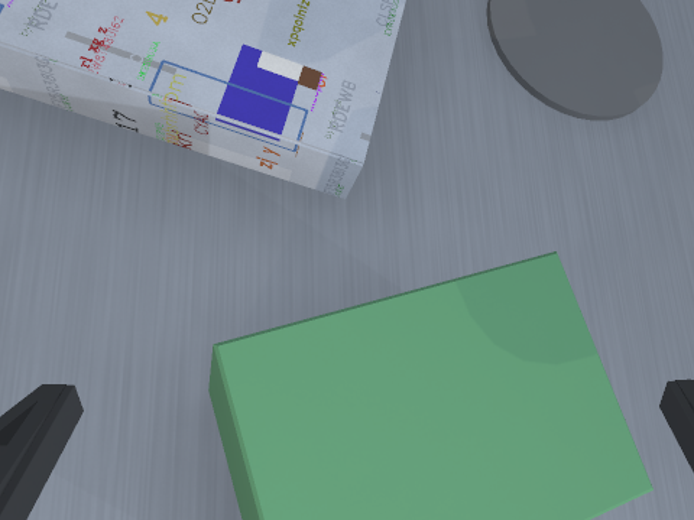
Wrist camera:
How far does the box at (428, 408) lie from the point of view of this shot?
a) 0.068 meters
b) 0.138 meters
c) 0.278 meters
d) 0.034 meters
b
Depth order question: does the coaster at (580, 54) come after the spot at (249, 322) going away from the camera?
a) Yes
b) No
a
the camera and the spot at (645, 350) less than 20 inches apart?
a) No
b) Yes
b
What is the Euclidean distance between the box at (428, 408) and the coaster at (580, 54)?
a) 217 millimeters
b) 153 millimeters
a
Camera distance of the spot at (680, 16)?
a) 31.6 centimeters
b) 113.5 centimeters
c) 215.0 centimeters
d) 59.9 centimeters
a
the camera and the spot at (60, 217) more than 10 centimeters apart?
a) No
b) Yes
b
